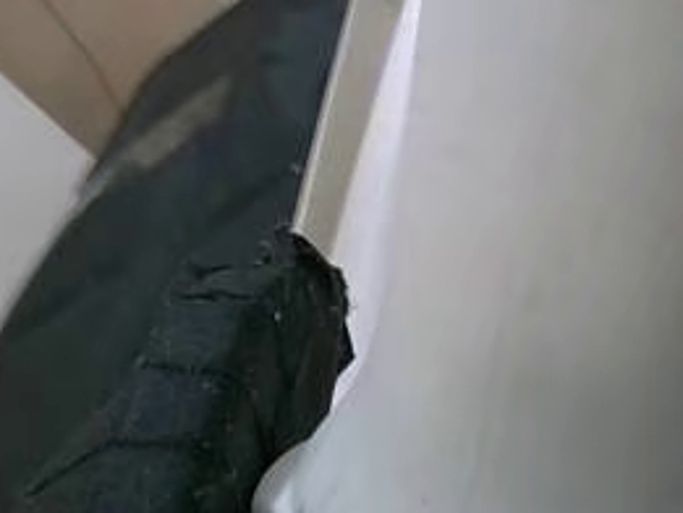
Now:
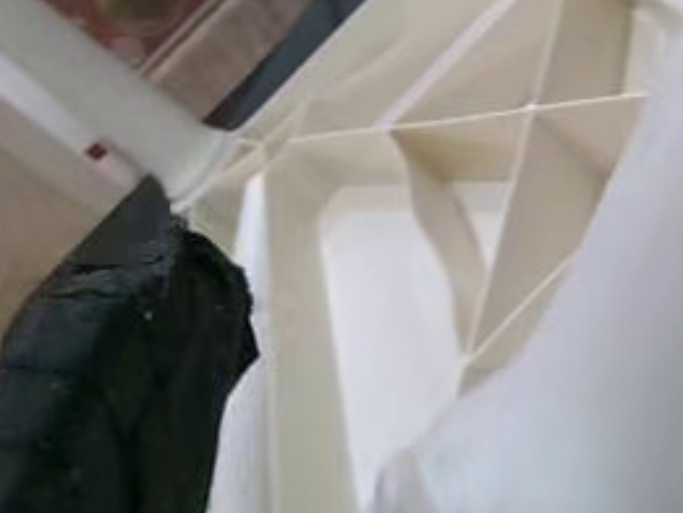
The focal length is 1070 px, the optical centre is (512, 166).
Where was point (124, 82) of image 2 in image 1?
out of view
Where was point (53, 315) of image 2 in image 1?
on the gripper
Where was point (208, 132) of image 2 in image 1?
out of view
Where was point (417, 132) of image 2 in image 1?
out of view
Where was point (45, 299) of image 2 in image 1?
on the gripper
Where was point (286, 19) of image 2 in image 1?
out of view
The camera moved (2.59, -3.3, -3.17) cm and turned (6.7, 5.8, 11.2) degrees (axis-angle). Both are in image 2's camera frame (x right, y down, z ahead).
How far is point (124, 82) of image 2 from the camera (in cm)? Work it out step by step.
In image 1: out of view, so can't triangulate
Depth ≈ 54.6 cm
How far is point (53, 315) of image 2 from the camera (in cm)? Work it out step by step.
In image 1: it moves with the camera, so can't triangulate
Depth ≈ 7.6 cm
